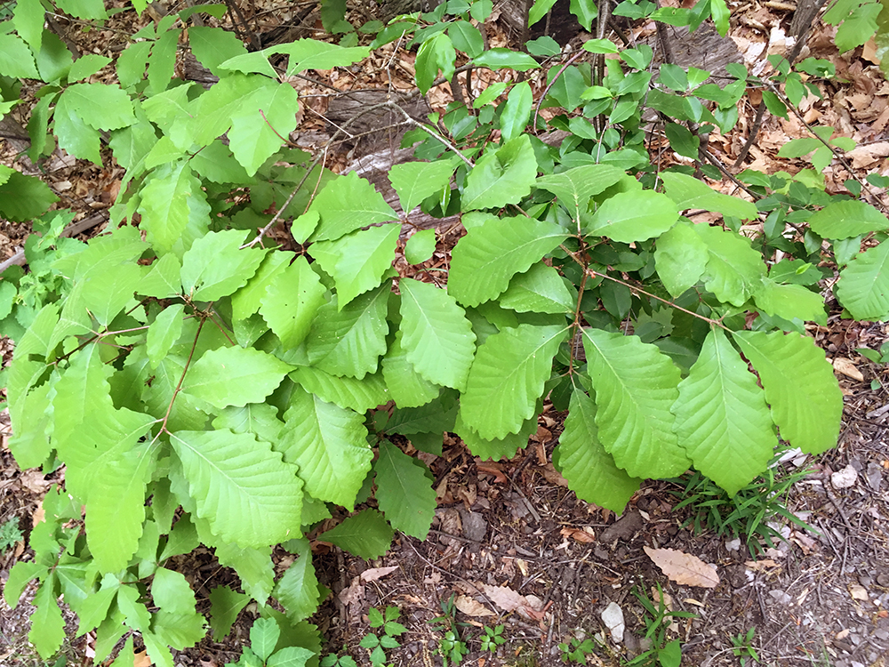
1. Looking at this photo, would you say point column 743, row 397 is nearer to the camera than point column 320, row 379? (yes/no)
yes
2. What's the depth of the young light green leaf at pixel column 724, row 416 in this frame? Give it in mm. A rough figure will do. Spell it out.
five hundred four millimetres
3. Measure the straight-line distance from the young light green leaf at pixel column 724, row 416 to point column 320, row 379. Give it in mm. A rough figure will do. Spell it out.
three hundred forty-eight millimetres
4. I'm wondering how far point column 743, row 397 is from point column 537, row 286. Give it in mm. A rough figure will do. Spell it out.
one hundred eighty-nine millimetres
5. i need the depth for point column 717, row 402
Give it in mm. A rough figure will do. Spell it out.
five hundred five millimetres
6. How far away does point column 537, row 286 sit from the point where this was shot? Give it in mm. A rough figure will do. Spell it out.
five hundred forty-nine millimetres
